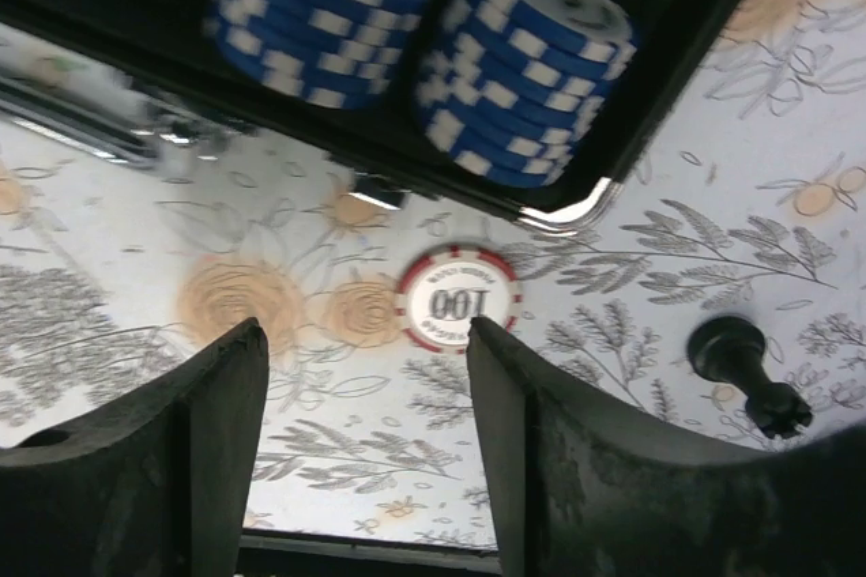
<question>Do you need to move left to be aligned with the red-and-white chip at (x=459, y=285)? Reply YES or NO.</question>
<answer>NO</answer>
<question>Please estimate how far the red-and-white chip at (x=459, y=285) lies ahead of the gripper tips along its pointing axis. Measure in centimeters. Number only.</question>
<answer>3.2</answer>
